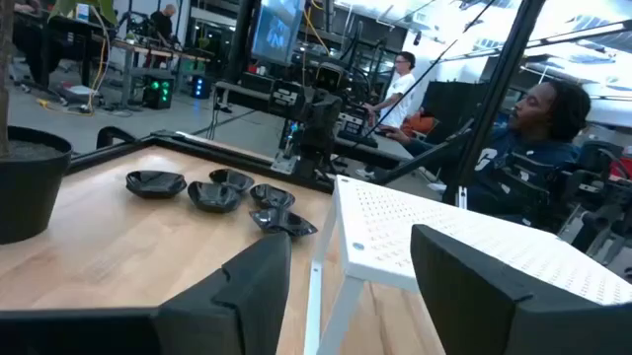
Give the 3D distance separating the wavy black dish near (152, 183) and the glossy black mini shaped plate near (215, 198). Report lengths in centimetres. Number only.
10.3

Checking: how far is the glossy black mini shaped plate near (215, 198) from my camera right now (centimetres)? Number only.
51.5

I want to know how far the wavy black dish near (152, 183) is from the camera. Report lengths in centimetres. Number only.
50.9

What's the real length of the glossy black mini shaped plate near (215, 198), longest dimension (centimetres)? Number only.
8.1

